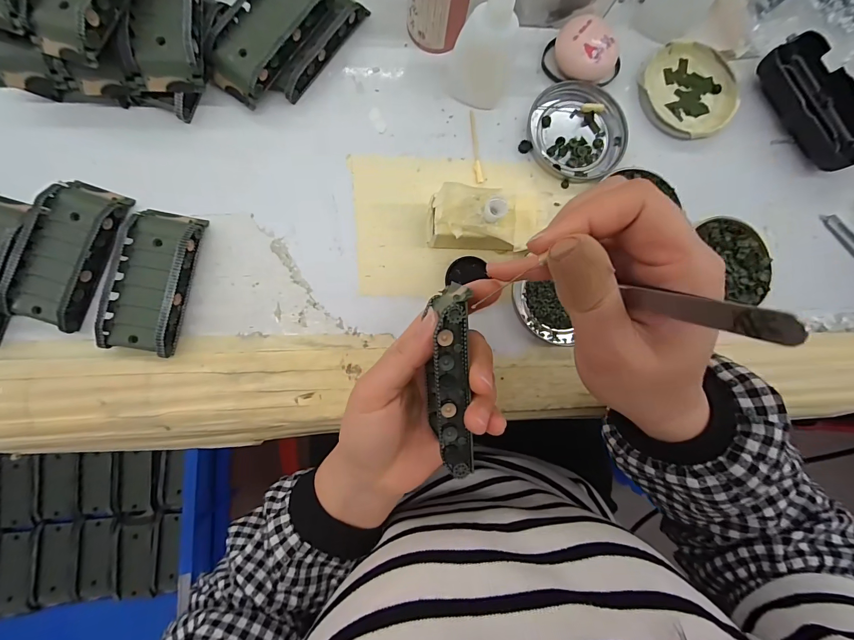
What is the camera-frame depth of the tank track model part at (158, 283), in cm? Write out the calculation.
Edges: (166, 212), (130, 348)
Physical size across the line of sight ≈ 9.5 cm
Size in pixels = √((166 - 130)² + (348 - 212)²) = 141 px
Focal length ≈ 360 px
Distance = focal length · physical size / size in pixels = 360 · 9.5 / 141 = 24.3 cm
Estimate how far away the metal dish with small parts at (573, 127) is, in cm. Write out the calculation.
Edges: (535, 99), (617, 164)
Physical size across the line of sight ≈ 8.4 cm
Size in pixels = √((617 - 535)² + (164 - 99)²) = 105 px
Distance = focal length · physical size / size in pixels = 360 · 8.4 / 105 = 28.8 cm
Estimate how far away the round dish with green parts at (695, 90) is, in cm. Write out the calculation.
Edges: (638, 89), (738, 89)
Physical size across the line of sight ≈ 8.3 cm
Size in pixels = 738 - 638 = 100 px
Distance = focal length · physical size / size in pixels = 360 · 8.3 / 100 = 29.9 cm
